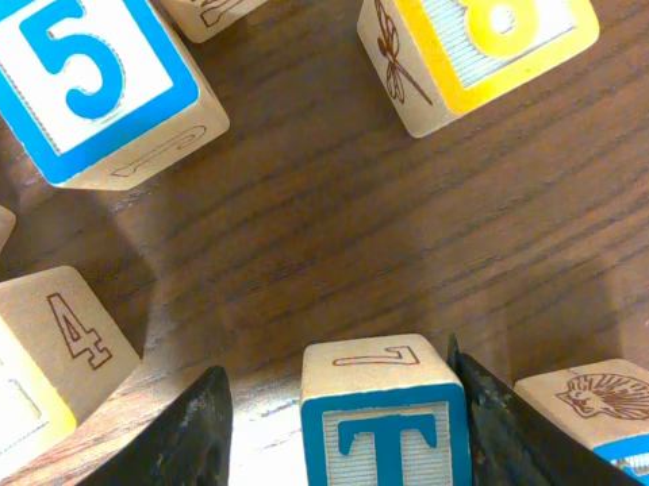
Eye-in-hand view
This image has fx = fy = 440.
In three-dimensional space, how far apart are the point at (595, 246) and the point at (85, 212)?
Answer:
approximately 12.5 centimetres
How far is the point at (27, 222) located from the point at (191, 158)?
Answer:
approximately 4.1 centimetres
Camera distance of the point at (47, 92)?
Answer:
approximately 7.2 centimetres
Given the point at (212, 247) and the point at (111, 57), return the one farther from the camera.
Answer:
the point at (212, 247)
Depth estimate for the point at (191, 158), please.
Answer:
approximately 10.3 centimetres
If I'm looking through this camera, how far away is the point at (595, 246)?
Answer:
approximately 10.9 centimetres
